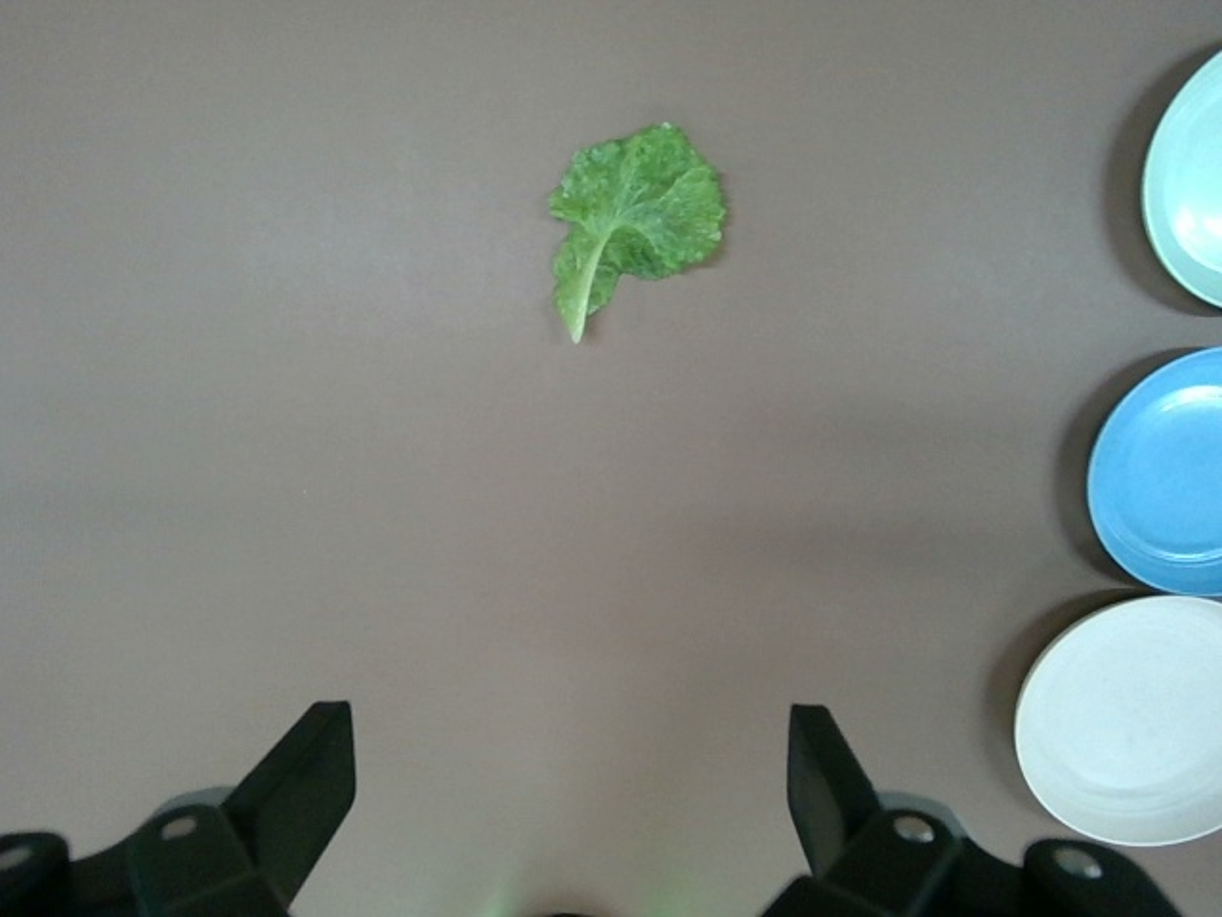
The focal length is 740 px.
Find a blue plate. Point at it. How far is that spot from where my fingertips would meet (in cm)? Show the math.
Where the fingertips would meet: at (570, 746), depth ≈ 16.4 cm
Blue plate: at (1156, 459), depth ≈ 58.0 cm
Forward = object depth - fingertip depth = 58.0 - 16.4 = 41.6 cm
Right of the fingertips ≈ 43.7 cm
Down from the fingertips ≈ -6.8 cm
Straight-line distance = √(forward² + right² + down²) = √(41.6² + 43.7² + (-6.8)²) = 60.7 cm
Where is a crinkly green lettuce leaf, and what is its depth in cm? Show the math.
Pixel: (638, 195)
Edge pixels: (554, 262), (706, 162)
Span in pixels = √((706 - 554)² + (262 - 162)²) = 182 px
Actual span ≈ 13.7 cm
Distance = focal length × actual span / span in pixels = 740 × 13.7 / 182 = 55.7 cm
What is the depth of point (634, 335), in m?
0.590
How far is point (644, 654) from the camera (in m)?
0.641
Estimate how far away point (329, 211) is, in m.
0.582
